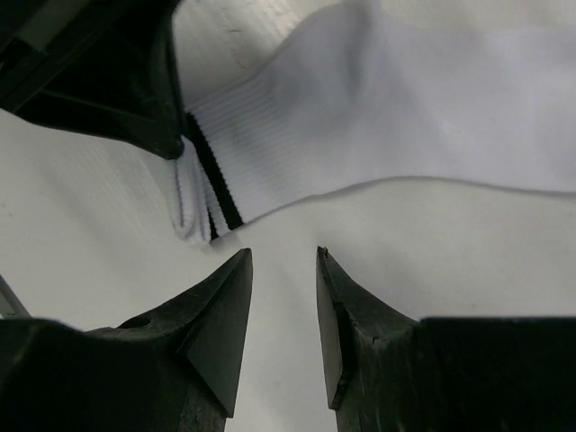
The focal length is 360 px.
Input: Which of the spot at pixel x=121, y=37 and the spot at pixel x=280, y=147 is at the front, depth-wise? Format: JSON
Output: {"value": "spot at pixel x=121, y=37"}
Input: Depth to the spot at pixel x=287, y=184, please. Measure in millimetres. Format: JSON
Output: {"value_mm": 207}
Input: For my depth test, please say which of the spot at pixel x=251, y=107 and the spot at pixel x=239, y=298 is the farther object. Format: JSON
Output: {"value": "spot at pixel x=251, y=107"}
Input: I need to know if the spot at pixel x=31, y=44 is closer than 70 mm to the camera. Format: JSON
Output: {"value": false}
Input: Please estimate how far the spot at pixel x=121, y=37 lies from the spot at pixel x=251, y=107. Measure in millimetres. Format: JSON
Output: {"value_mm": 92}
